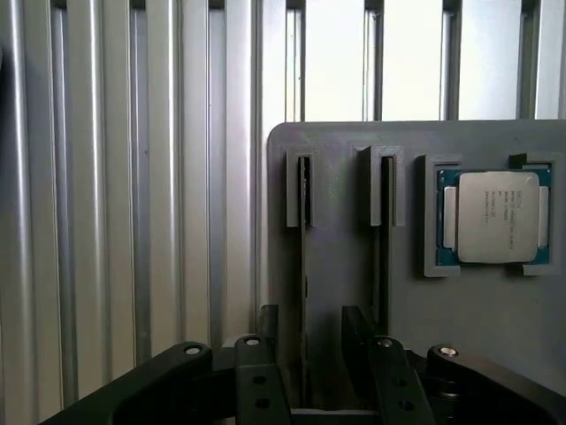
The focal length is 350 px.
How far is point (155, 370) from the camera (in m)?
0.090
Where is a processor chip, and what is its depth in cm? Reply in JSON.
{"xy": [498, 201], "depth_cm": 15.9}
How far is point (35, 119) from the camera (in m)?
0.181
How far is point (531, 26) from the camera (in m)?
0.182
